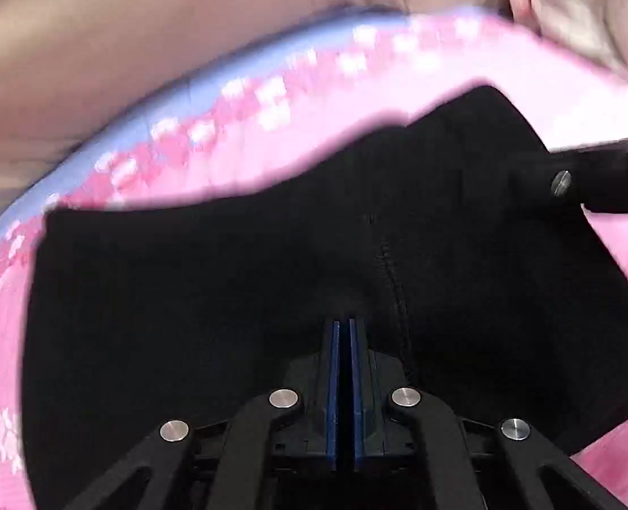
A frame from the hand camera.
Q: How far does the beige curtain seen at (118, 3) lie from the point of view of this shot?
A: roughly 27.6 cm
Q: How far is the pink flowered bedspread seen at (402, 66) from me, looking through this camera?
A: roughly 38.0 cm
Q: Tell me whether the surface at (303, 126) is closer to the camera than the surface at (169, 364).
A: no
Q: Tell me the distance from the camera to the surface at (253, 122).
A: roughly 36.1 cm
